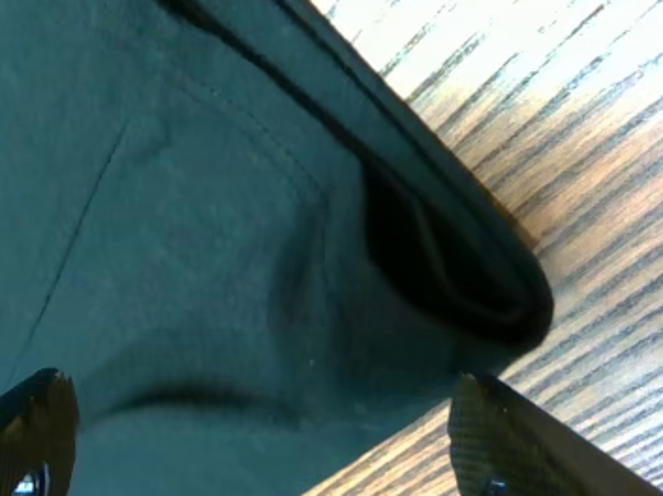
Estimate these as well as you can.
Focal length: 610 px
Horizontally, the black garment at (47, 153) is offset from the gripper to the left.
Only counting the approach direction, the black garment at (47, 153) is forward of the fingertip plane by 10.9 cm.
